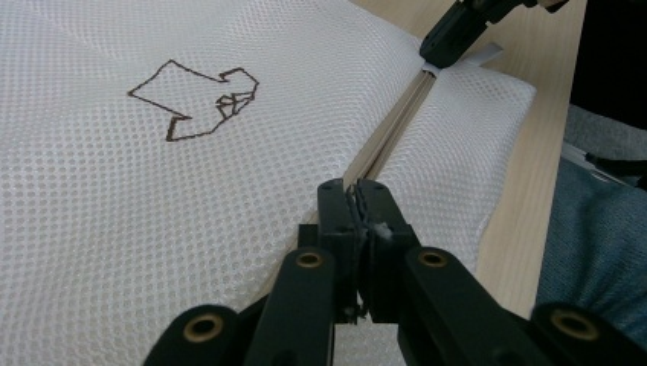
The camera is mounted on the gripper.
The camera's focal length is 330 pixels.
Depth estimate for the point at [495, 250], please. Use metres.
0.175 m
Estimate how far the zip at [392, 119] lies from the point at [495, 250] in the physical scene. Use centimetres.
9.4 cm
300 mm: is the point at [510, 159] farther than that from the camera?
no
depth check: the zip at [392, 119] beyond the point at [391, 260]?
yes
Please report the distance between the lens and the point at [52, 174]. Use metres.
0.154 m
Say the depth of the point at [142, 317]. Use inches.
4.7 in
